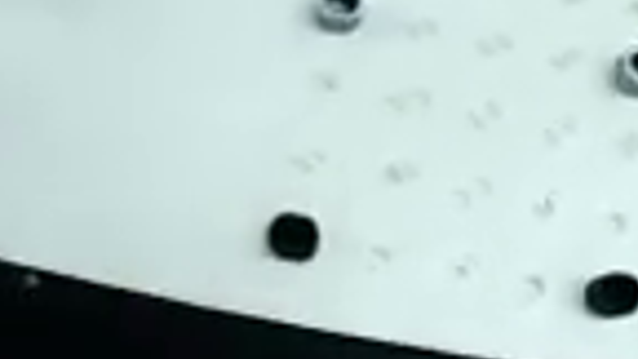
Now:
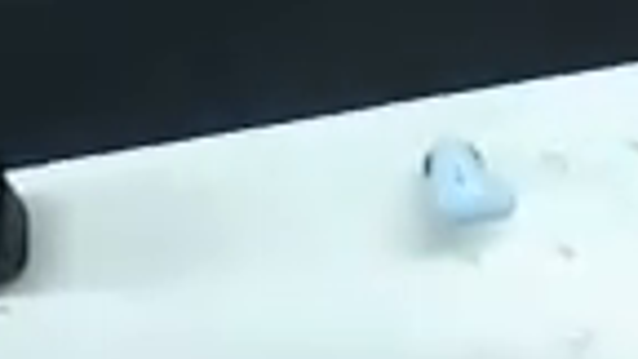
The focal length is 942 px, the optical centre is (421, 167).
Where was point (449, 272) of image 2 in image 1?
out of view
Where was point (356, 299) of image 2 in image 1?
out of view
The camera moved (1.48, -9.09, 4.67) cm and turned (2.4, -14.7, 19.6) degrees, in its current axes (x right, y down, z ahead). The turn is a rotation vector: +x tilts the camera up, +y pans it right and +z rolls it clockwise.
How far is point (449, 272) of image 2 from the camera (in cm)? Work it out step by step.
In image 1: out of view, so can't triangulate
Depth by eye ≈ 20.7 cm
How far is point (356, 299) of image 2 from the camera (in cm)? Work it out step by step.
In image 1: out of view, so can't triangulate
Depth by eye ≈ 20.9 cm
